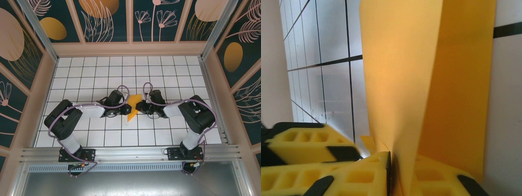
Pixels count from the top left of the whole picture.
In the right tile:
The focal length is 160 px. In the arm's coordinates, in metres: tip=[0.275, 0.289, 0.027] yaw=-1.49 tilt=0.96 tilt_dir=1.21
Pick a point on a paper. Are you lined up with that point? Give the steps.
Paper: pixel (399, 73)
Spot straight below the gripper: (395, 159)
Error right in the image ≈ 0.008 m
Error up in the image ≈ 0.049 m
Image right, in the arm's axes = (cos(yaw), sin(yaw)) = (cos(-1.49), sin(-1.49)) = (0.081, -0.997)
Image up, in the arm's axes = (-sin(yaw), cos(yaw)) = (0.997, 0.081)
Move = error right × image right + error up × image up = 0.008 × (0.081, -0.997) + 0.049 × (0.997, 0.081) = (0.050, -0.004) m
Target = tip + move = (0.275, 0.289) + (0.050, -0.004) = (0.325, 0.285) m
Length of the move = √(0.050² + (-0.004)²) = 0.050 m
Lined up (within 0.02 m)? 0.050 ≥ 0.02, so no
